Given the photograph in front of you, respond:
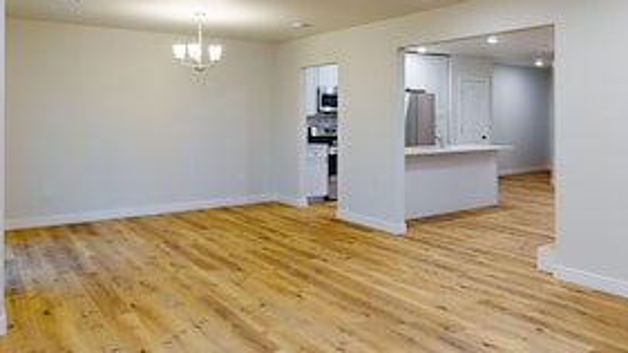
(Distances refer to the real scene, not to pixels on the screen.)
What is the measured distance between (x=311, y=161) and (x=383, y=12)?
3.22m

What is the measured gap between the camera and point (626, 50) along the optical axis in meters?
3.76

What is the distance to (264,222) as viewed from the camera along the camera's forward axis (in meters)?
7.11

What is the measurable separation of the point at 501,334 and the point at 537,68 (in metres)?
9.38

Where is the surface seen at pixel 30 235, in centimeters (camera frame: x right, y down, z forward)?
(-302, 59, 667)

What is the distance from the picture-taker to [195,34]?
25.1 feet

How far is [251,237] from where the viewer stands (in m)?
6.28

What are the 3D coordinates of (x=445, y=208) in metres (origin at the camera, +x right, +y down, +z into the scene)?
(1.81, 0.41, 7.36)

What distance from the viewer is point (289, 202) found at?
27.5 feet

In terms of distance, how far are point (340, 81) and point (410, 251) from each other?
8.18 feet

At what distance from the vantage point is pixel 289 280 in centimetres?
472

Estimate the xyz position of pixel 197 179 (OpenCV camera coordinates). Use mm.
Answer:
(-1533, -6, 8029)

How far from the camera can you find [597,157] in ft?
13.3

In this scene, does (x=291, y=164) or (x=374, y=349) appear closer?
(x=374, y=349)

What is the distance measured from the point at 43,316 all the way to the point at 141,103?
3885 millimetres

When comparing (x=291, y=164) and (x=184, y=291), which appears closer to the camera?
(x=184, y=291)

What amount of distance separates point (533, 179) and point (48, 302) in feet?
28.5

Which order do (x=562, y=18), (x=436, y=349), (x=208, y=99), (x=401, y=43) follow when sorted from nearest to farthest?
(x=436, y=349) → (x=562, y=18) → (x=401, y=43) → (x=208, y=99)

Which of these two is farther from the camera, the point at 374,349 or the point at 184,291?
the point at 184,291

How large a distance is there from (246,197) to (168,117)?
5.41 feet

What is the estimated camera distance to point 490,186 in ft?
25.8

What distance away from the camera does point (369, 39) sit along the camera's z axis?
644 centimetres

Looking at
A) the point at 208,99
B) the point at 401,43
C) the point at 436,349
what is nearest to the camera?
the point at 436,349
